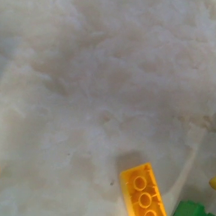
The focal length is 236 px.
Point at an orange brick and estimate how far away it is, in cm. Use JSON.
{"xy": [144, 193], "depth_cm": 22.8}
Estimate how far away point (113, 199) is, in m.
0.240
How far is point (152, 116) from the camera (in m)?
0.281
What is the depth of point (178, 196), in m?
0.257
